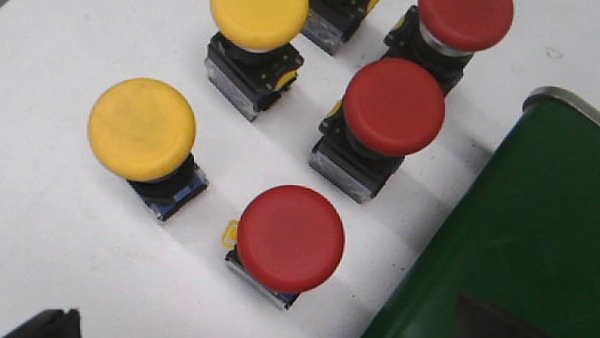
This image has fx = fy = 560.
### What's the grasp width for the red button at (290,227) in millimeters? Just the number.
38

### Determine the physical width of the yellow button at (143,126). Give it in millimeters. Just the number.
38

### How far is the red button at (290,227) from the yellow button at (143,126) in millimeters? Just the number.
64

